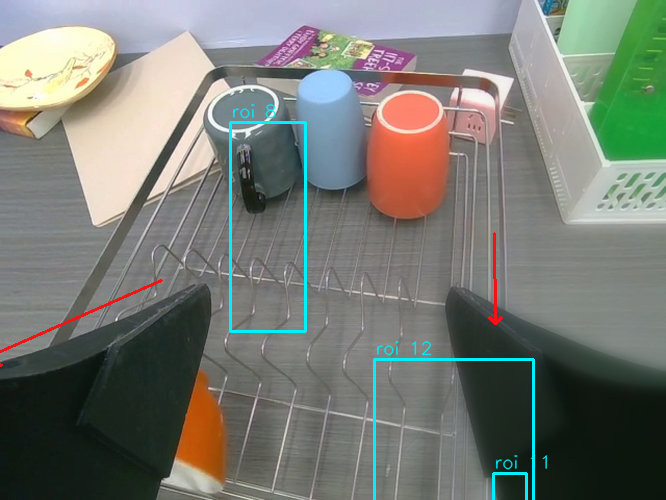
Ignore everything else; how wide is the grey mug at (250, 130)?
8.1 cm.

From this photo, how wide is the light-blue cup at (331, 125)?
6.6 cm.

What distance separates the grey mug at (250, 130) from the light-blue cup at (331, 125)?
7.6 cm.

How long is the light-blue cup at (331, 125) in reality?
12.1 cm.

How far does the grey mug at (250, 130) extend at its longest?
11.8 cm.

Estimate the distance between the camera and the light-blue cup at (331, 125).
38.6 cm.

